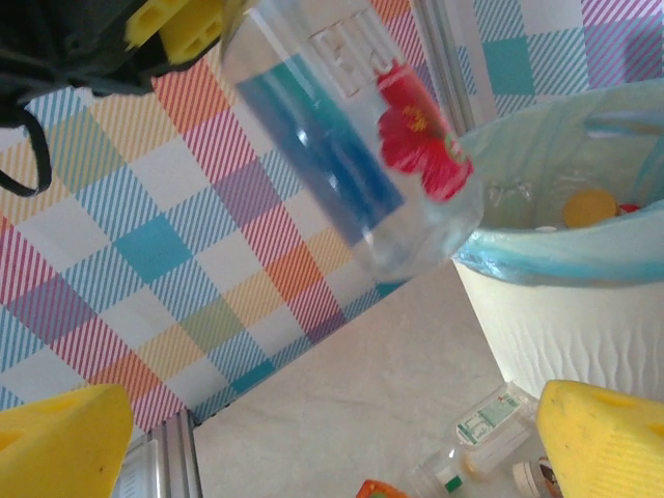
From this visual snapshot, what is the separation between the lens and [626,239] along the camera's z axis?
0.267 metres

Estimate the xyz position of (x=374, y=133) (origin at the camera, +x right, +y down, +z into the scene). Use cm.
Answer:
(1.7, -4.2, 14.6)

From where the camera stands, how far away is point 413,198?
151 mm

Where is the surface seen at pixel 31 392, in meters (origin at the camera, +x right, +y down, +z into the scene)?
(-0.472, 0.227, 0.645)

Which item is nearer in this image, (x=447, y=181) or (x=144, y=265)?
(x=447, y=181)

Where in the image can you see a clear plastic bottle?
[353, 134]

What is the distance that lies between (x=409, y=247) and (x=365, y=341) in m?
0.573

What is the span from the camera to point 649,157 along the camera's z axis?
0.434m

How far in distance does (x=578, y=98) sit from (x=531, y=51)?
0.582ft

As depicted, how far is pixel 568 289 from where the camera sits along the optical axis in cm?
30.8

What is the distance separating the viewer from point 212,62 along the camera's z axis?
1.925ft

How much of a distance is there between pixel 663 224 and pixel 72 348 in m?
0.753

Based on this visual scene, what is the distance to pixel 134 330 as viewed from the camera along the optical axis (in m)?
0.676

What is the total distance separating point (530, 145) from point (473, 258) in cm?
22.2

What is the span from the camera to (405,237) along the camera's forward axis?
15.6 cm

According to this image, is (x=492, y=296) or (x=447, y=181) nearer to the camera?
(x=447, y=181)

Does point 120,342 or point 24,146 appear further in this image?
point 120,342

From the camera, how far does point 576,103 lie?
1.473ft
